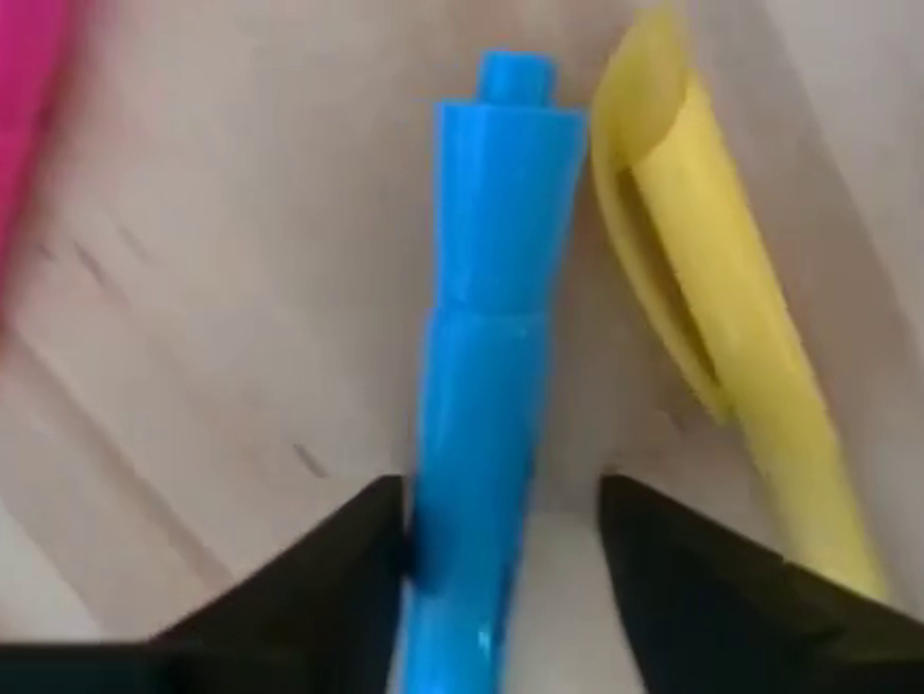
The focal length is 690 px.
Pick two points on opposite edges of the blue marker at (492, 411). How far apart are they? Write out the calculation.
Actual size ≈ 1.7 cm
Edges: (420, 407), (541, 415)
Size in the image = √((541 − 420)² + (415 − 407)²) = 121 px
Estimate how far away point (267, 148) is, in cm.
9.8
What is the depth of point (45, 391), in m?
0.115
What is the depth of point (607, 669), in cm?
12.7
